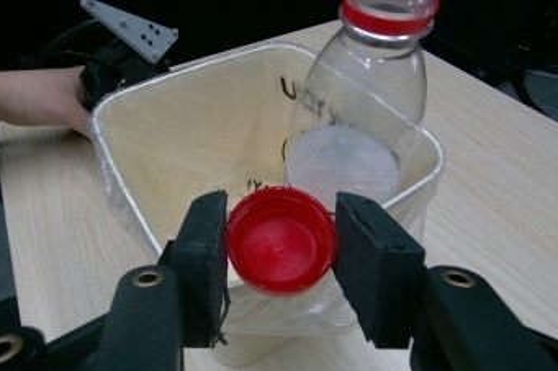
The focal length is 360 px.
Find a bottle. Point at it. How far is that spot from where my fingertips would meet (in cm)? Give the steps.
Where the fingertips would meet: at (277, 216), depth ≈ 11.2 cm
Bottle: at (355, 131), depth ≈ 14.7 cm
Ahead = object depth − fingertip depth = 14.7 − 11.2 = 3.5 cm
Right of the fingertips ≈ 3.5 cm
Down from the fingertips ≈ -3.3 cm
Distance = √(ahead² + right² + down²) = √(3.5² + 3.5² + (-3.3)²) = 5.9 cm
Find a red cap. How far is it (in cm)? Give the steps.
Pixel: (396, 17)
Edges: (344, 17), (432, 17)
Size in the image = 432 − 344 = 88 px
Real size ≈ 2.9 cm
Depth = focal length × real size / size in the image = 360 × 2.9 / 88 = 11.9 cm
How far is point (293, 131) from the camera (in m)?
0.173
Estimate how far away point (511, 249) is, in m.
0.312
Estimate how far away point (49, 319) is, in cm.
27.6
